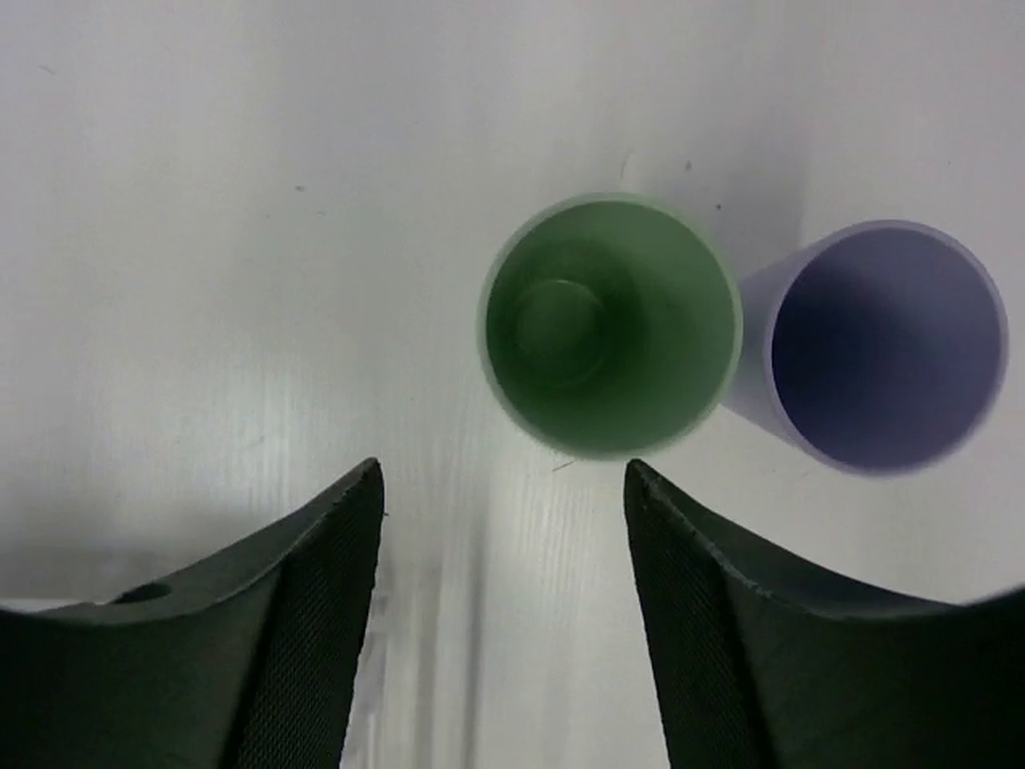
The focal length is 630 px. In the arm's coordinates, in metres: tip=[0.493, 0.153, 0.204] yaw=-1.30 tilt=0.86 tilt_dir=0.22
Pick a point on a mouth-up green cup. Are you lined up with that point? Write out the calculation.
Mouth-up green cup: at (610, 311)
Where the gripper would land if lowered vertically: (482, 422)
Gap right in the image ≈ 0.066 m
Gap up in the image ≈ 0.057 m
Image right, in the arm's axes = (cos(yaw), sin(yaw)) = (cos(-1.30), sin(-1.30)) = (0.267, -0.964)
Image up, in the arm's axes = (-sin(yaw), cos(yaw)) = (0.964, 0.267)
Move = gap right × image right + gap up × image up = 0.066 × (0.267, -0.964) + 0.057 × (0.964, 0.267) = (0.073, -0.048) m
Target = tip + move = (0.493, 0.153) + (0.073, -0.048) = (0.566, 0.105) m
Distance to move = √(0.073² + (-0.048)²) = 0.087 m
Lined up (within 0.02 m)? 0.087 ≥ 0.02, so no
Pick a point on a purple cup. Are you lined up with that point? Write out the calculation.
Purple cup: at (873, 359)
Where the gripper would land if lowered vertically: (482, 422)
Gap right in the image ≈ 0.167 m
Gap up in the image ≈ 0.030 m
Image right, in the arm's axes = (cos(yaw), sin(yaw)) = (cos(-1.30), sin(-1.30)) = (0.267, -0.964)
Image up, in the arm's axes = (-sin(yaw), cos(yaw)) = (0.964, 0.267)
Move = gap right × image right + gap up × image up = 0.167 × (0.267, -0.964) + 0.030 × (0.964, 0.267) = (0.074, -0.153) m
Target = tip + move = (0.493, 0.153) + (0.074, -0.153) = (0.567, 0.000) m
Distance to move = √(0.074² + (-0.153)²) = 0.170 m
Lined up (within 0.02 m)? 0.170 ≥ 0.02, so no
